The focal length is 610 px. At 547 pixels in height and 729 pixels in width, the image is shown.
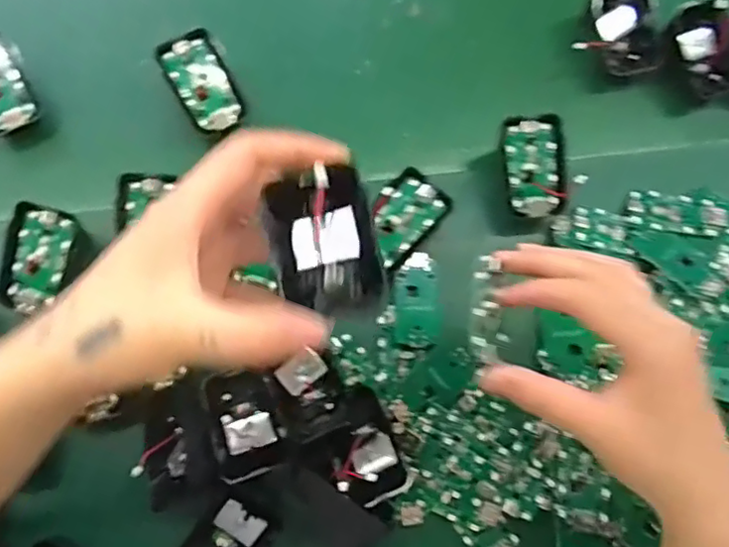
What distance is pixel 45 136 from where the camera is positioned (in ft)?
1.443

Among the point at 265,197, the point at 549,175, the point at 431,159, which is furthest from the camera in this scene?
the point at 431,159

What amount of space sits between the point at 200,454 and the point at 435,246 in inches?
8.73

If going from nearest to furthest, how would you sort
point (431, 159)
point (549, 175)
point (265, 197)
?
point (265, 197)
point (549, 175)
point (431, 159)

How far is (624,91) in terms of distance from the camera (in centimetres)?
50.1

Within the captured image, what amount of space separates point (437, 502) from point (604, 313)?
0.177m

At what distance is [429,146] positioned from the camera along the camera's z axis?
56.8cm

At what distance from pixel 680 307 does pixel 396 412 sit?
0.206 m

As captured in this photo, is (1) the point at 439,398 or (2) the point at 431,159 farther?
(2) the point at 431,159

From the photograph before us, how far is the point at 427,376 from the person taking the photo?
1.358 ft

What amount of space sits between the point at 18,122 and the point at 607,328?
0.402 metres

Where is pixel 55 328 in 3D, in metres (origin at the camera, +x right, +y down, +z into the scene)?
(-0.120, 0.021, 0.232)

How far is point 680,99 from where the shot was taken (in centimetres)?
49.7

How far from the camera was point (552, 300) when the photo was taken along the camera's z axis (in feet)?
1.010

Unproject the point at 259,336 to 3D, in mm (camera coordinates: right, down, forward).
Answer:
(-39, 23, 223)

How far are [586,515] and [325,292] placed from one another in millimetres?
257

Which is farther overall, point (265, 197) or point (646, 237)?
point (646, 237)

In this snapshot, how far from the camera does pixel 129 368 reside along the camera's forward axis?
0.229 meters

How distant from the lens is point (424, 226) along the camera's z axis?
41.0cm

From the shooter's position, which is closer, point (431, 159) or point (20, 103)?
point (20, 103)

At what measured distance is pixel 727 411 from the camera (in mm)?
428

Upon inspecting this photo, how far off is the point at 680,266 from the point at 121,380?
0.378 meters

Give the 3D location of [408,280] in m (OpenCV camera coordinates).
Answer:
(0.030, 0.005, 0.424)
